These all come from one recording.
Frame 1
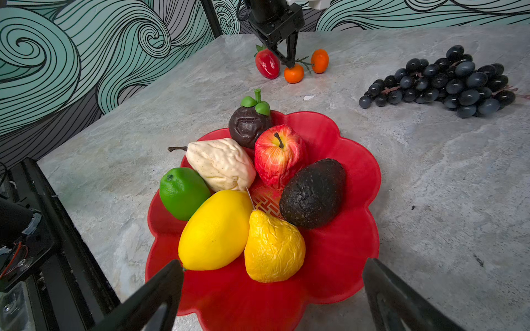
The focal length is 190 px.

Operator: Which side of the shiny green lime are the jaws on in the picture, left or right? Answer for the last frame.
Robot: Right
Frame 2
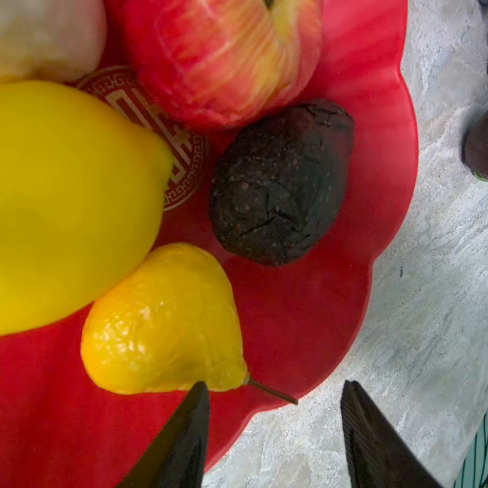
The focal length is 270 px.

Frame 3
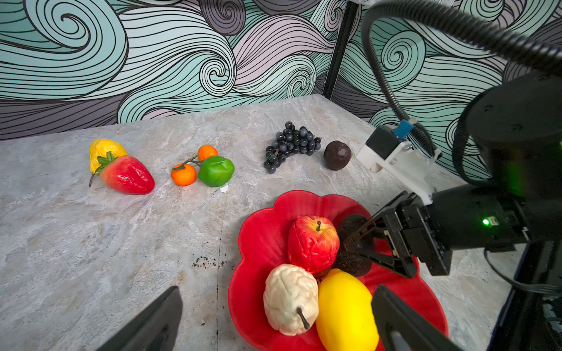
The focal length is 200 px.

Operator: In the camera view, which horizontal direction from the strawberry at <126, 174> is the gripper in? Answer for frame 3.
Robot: Right
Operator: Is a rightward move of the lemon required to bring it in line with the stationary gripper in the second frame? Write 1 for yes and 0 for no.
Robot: 1
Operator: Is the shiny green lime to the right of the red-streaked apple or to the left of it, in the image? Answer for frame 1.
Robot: Left
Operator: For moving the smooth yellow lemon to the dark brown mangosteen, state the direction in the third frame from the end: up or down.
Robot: Up
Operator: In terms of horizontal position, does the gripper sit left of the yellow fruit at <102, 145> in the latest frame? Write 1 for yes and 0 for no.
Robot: 0
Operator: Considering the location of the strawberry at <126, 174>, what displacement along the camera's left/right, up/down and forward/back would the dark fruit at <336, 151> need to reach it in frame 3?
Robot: Left: 14.9 in / down: 2.0 in / back: 4.6 in
